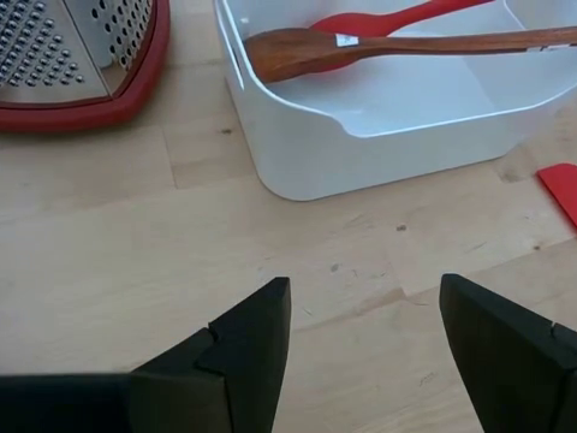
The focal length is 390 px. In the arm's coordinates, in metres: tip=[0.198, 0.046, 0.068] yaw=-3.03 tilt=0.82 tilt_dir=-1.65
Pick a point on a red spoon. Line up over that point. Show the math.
Red spoon: pixel (360, 21)
Going straight down, the gripper lands at: (313, 337)
Error right in the image ≈ 0.022 m
Error up in the image ≈ 0.187 m
Image right, in the arm's axes = (cos(yaw), sin(yaw)) = (cos(-3.03), sin(-3.03)) = (-0.994, -0.111)
Image up, in the arm's axes = (-sin(yaw), cos(yaw)) = (0.111, -0.994)
Move = error right · image right + error up · image up = 0.022 · (-0.994, -0.111) + 0.187 · (0.111, -0.994) = (-0.001, -0.188) m
Target = tip + move = (0.198, 0.046) + (-0.001, -0.188) = (0.197, -0.142) m
Distance to move = √((-0.001)² + (-0.188)²) = 0.188 m
Lined up before the move (within 0.02 m)? 0.188 ≥ 0.02, so no
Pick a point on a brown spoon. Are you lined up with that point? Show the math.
Brown spoon: pixel (420, 47)
Going straight down, the gripper lands at: (313, 337)
Error right in the image ≈ 0.052 m
Error up in the image ≈ 0.154 m
Image right, in the arm's axes = (cos(yaw), sin(yaw)) = (cos(-3.03), sin(-3.03)) = (-0.994, -0.111)
Image up, in the arm's axes = (-sin(yaw), cos(yaw)) = (0.111, -0.994)
Move = error right · image right + error up · image up = 0.052 · (-0.994, -0.111) + 0.154 · (0.111, -0.994) = (-0.035, -0.159) m
Target = tip + move = (0.198, 0.046) + (-0.035, -0.159) = (0.163, -0.113) m
Distance to move = √((-0.035)² + (-0.159)²) = 0.163 m
Lined up (within 0.02 m)? 0.163 ≥ 0.02, so no
